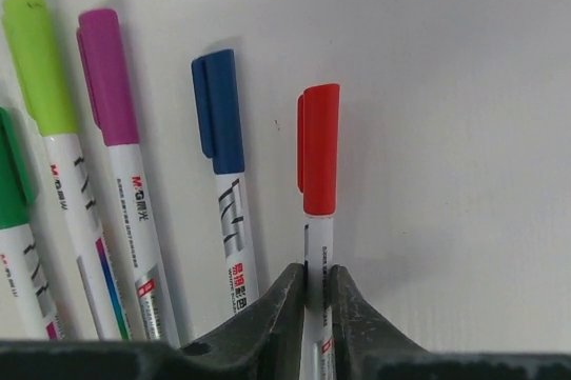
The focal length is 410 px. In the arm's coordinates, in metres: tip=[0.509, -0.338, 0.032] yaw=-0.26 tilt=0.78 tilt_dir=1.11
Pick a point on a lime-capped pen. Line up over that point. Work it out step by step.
Lime-capped pen: pixel (38, 63)
Where the gripper would land: (334, 269)
Offset right in the picture: about -0.094 m
Offset up in the picture: about 0.071 m
Picture right, in the arm's axes = (cos(yaw), sin(yaw)) = (cos(-0.26), sin(-0.26)) = (0.966, -0.257)
Picture up, in the arm's axes = (-sin(yaw), cos(yaw)) = (0.257, 0.966)
Move = offset right * picture right + offset up * picture up = -0.094 * (0.966, -0.257) + 0.071 * (0.257, 0.966) = (-0.073, 0.093) m
Goal = tip + move = (0.509, -0.338) + (-0.073, 0.093) = (0.436, -0.245) m
Distance to move = sqrt((-0.073)^2 + 0.093^2) = 0.118 m
Lined up before the move (within 0.02 m)? 0.118 >= 0.02, so no
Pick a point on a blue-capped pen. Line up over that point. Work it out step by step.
Blue-capped pen: pixel (219, 111)
Where the gripper would land: (334, 269)
Offset right in the picture: about -0.040 m
Offset up in the picture: about 0.058 m
Picture right, in the arm's axes = (cos(yaw), sin(yaw)) = (cos(-0.26), sin(-0.26)) = (0.966, -0.257)
Picture up, in the arm's axes = (-sin(yaw), cos(yaw)) = (0.257, 0.966)
Move = offset right * picture right + offset up * picture up = -0.040 * (0.966, -0.257) + 0.058 * (0.257, 0.966) = (-0.024, 0.066) m
Goal = tip + move = (0.509, -0.338) + (-0.024, 0.066) = (0.485, -0.272) m
Distance to move = sqrt((-0.024)^2 + 0.066^2) = 0.070 m
Lined up before the move (within 0.02 m)? 0.070 >= 0.02, so no
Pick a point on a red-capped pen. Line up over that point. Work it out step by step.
Red-capped pen: pixel (318, 147)
Where the gripper would land: (334, 269)
Offset right in the picture: about -0.011 m
Offset up in the picture: about 0.044 m
Picture right, in the arm's axes = (cos(yaw), sin(yaw)) = (cos(-0.26), sin(-0.26)) = (0.966, -0.257)
Picture up, in the arm's axes = (-sin(yaw), cos(yaw)) = (0.257, 0.966)
Move = offset right * picture right + offset up * picture up = -0.011 * (0.966, -0.257) + 0.044 * (0.257, 0.966) = (0.001, 0.045) m
Goal = tip + move = (0.509, -0.338) + (0.001, 0.045) = (0.510, -0.293) m
Distance to move = sqrt(0.001^2 + 0.045^2) = 0.045 m
Lined up before the move (within 0.02 m)? 0.045 >= 0.02, so no
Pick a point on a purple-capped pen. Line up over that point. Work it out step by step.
Purple-capped pen: pixel (106, 79)
Where the gripper would land: (334, 269)
Offset right in the picture: about -0.076 m
Offset up in the picture: about 0.067 m
Picture right, in the arm's axes = (cos(yaw), sin(yaw)) = (cos(-0.26), sin(-0.26)) = (0.966, -0.257)
Picture up, in the arm's axes = (-sin(yaw), cos(yaw)) = (0.257, 0.966)
Move = offset right * picture right + offset up * picture up = -0.076 * (0.966, -0.257) + 0.067 * (0.257, 0.966) = (-0.056, 0.084) m
Goal = tip + move = (0.509, -0.338) + (-0.056, 0.084) = (0.453, -0.254) m
Distance to move = sqrt((-0.056)^2 + 0.084^2) = 0.101 m
Lined up before the move (within 0.02 m)? 0.101 >= 0.02, so no
